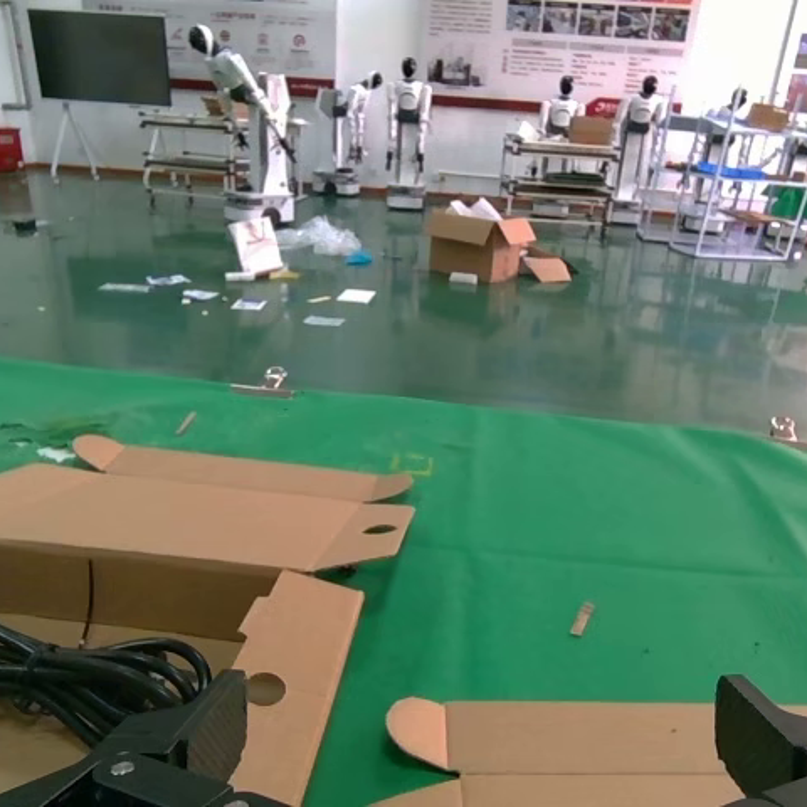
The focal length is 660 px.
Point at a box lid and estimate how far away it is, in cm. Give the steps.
Location: (126, 461)
Endpoints: (75, 451), (402, 492)
Apparent span = √((402 − 75)² + (492 − 451)²) = 330 px
Actual span ≈ 29.9 cm
Distance from the camera = focal length × actual span ÷ apparent span = 660 × 29.9 ÷ 330 = 59.8 cm
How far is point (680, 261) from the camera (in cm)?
479.8
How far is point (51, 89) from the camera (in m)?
5.684
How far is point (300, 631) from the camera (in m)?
0.345
